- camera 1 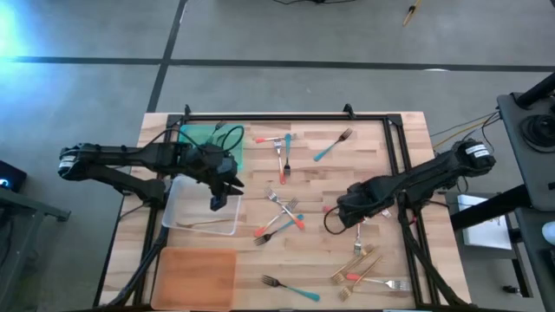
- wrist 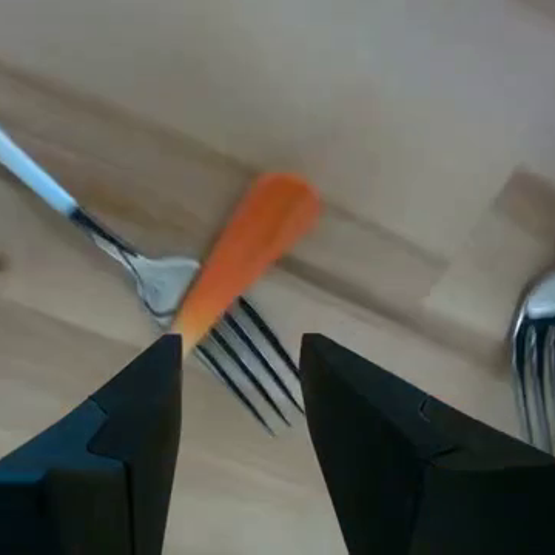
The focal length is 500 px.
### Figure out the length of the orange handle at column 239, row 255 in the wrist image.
Roughly 1.9 inches at its longest.

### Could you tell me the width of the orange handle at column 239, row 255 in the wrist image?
About 0.6 inches.

